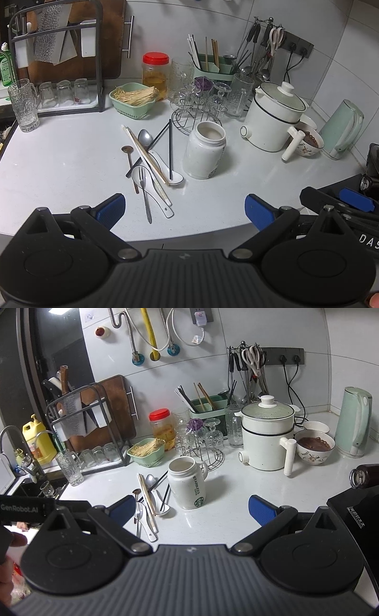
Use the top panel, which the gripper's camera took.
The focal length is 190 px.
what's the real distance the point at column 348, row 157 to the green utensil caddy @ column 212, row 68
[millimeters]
Around 791 millimeters.
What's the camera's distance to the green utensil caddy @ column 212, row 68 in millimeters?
Around 674 millimeters.
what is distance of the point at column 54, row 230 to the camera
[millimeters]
Around 66 millimeters.
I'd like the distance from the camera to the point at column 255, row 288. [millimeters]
Around 43 millimeters.
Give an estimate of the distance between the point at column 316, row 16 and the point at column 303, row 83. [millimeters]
Around 403 millimeters.
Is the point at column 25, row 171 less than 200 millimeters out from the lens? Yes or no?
No.
